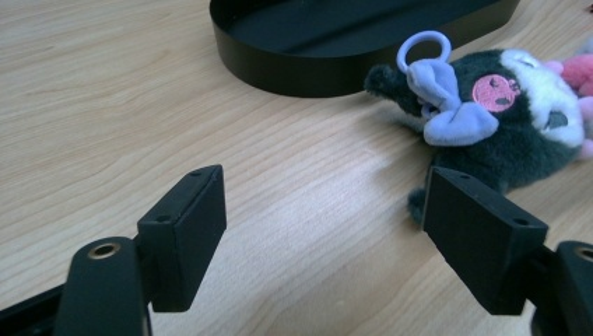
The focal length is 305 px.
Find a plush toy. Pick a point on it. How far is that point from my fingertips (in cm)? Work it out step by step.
Where the fingertips would meet: pixel (322, 188), depth ≈ 11.4 cm
Plush toy: pixel (499, 119), depth ≈ 13.1 cm
Forward = object depth - fingertip depth = 13.1 - 11.4 = 1.7 cm
Right of the fingertips ≈ 7.9 cm
Down from the fingertips ≈ -2.9 cm
Straight-line distance = √(forward² + right² + down²) = √(1.7² + 7.9² + (-2.9)²) = 8.6 cm
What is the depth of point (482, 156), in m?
0.13
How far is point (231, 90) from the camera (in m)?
0.21
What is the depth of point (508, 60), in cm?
14.1
